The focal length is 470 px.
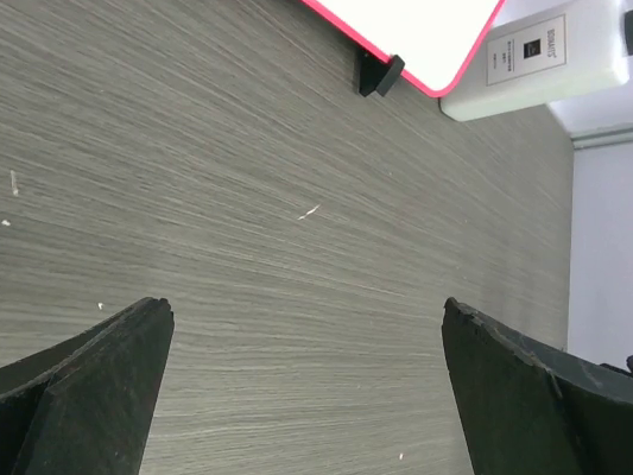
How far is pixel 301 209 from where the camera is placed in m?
0.331

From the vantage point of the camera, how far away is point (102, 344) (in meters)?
0.100

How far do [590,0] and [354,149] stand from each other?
9.61 inches

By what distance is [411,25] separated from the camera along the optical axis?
36.0 cm

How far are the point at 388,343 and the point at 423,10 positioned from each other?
27.0cm

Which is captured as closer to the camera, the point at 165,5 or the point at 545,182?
the point at 165,5

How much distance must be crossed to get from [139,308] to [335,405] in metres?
0.252

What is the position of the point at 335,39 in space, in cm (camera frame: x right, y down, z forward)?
(1.5, -15.5, 36.9)

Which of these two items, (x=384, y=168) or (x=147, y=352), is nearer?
(x=147, y=352)

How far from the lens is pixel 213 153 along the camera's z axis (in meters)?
0.278

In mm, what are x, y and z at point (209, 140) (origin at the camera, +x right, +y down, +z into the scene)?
(-63, -57, 277)

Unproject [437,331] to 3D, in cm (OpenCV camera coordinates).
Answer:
(12.1, 9.5, 46.5)

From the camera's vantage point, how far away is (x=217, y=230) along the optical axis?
27.8 centimetres

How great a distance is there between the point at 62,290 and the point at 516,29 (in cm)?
44.2

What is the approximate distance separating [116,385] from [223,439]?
0.617ft

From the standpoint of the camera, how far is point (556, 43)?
415mm

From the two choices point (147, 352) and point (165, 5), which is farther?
point (165, 5)

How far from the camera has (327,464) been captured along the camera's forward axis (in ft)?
1.107

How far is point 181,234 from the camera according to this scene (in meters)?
0.259

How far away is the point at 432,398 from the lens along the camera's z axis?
1.486 feet

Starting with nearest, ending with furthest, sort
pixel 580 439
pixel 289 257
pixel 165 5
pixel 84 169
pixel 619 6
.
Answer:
1. pixel 580 439
2. pixel 84 169
3. pixel 165 5
4. pixel 289 257
5. pixel 619 6

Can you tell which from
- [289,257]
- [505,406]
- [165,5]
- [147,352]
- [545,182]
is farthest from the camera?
[545,182]

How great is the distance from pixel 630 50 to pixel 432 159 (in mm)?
185
